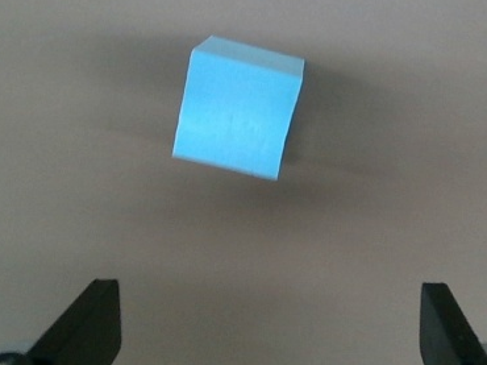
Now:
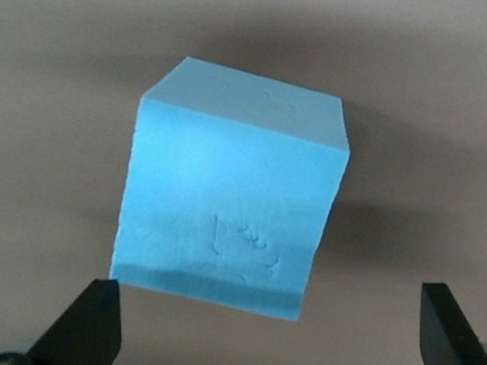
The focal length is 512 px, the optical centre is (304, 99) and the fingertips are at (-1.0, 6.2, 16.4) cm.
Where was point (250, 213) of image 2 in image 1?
[250, 110]
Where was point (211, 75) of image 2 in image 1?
[226, 44]
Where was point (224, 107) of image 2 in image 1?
[234, 57]
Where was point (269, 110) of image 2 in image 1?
[259, 61]
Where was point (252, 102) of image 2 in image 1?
[249, 57]
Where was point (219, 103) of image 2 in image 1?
[231, 55]
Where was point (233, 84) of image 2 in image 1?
[238, 50]
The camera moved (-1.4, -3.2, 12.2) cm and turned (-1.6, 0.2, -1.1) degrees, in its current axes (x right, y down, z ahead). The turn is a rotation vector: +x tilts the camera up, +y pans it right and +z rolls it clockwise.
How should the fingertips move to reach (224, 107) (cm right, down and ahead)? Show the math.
Same point in image 1: (234, 57)
Lens distortion: small
With the camera's turn undone = (234, 57) rotated by (1.6, -0.2, 1.1) degrees = (233, 41)
Parallax in y = 41 − 107 = -66 px
Pixels from centre = 41 − 99 = -58 px
Depth = (focal length × move down − pixels from centre × move ahead) ÷ parallax = (512 × (-3.2) − (-58) × 12.2) ÷ (-66) = (-1638.4 − (-707.6)) ÷ (-66) = -930.8 ÷ (-66) = 14.1 cm
Right of the camera = (x − centre x) × depth ÷ focal length = (224 − 304) × 14.1 ÷ 512 = -2.2 cm
Down from the camera = (y − centre y) × depth ÷ focal length = (107 − 99) × 14.1 ÷ 512 = 0.2 cm
Offset = (right, down, depth) − fingertips = (-2.2, 0.2, 14.1) − (-1.0, 6.2, 16.4) = (-1.2, -6.0, -2.3) cm
If I closed now, would that point be between the fingertips? no
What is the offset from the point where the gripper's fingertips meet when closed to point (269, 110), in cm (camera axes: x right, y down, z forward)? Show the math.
Same point in image 1: (259, 61)
Lens distortion: small
With the camera's turn undone = (259, 61) rotated by (1.6, -0.2, 1.1) degrees = (258, 46)
Parallax in y = 46 − 110 = -64 px
Pixels from centre = 46 − 99 = -53 px
Depth = (focal length × move down − pixels from centre × move ahead) ÷ parallax = (512 × (-3.2) − (-53) × 12.2) ÷ (-64) = (-1638.4 − (-646.6)) ÷ (-64) = -991.8 ÷ (-64) = 15.5 cm
Right of the camera = (x − centre x) × depth ÷ focal length = (269 − 304) × 15.5 ÷ 512 = -1.1 cm
Down from the camera = (y − centre y) × depth ÷ focal length = (110 − 99) × 15.5 ÷ 512 = 0.3 cm
Offset = (right, down, depth) − fingertips = (-1.1, 0.3, 15.5) − (-1.0, 6.2, 16.4) = (-0.1, -5.9, -0.9) cm
If I closed now, would that point be between the fingertips? no
